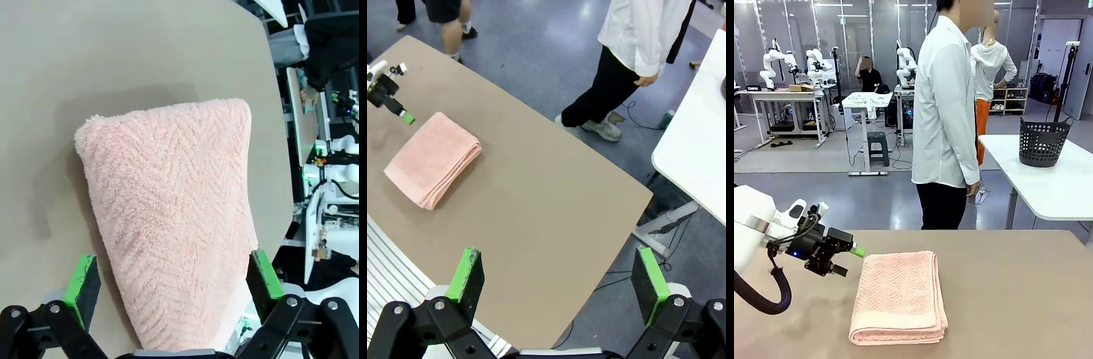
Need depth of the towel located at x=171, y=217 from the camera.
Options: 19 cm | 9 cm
19 cm
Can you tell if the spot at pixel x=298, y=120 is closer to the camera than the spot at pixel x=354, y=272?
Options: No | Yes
Yes
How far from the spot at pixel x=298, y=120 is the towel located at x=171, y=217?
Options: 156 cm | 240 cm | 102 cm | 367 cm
156 cm
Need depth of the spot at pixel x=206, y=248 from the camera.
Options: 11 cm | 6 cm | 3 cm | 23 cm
23 cm
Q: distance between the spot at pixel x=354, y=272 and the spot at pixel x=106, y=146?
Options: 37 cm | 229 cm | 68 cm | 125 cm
229 cm
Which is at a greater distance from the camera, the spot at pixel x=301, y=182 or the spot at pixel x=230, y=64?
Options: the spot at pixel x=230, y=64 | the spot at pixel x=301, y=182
the spot at pixel x=301, y=182
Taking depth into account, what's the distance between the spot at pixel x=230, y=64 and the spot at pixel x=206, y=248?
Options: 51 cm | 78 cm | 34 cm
34 cm
